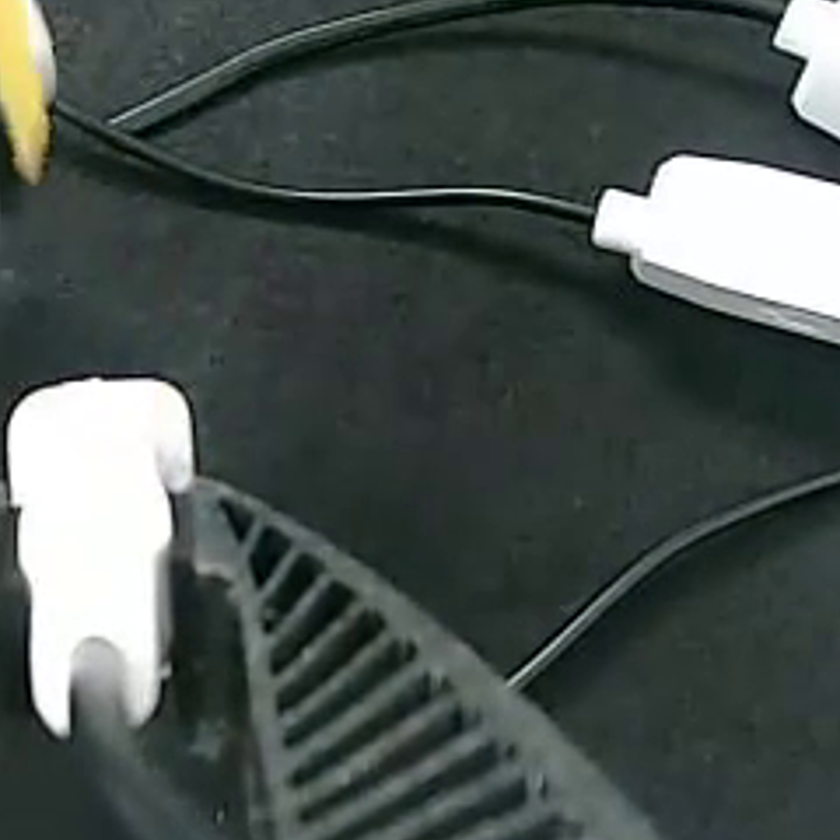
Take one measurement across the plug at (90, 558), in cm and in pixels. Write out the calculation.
Real span ≈ 1.2 cm
Opposite edges: (19, 558), (169, 558)
Apparent span = 169 - 19 = 150 px
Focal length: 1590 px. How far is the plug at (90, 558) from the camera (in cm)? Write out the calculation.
Distance from the camera = focal length × real span / apparent span = 1590 × 1.2 / 150 = 12.7 cm
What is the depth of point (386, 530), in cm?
25.4
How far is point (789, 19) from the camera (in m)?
0.285
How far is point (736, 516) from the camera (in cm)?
25.3
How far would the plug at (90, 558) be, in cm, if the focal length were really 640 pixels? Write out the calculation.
Distance from the camera = focal length × real span / apparent span = 640 × 1.2 / 150 = 5.1 cm
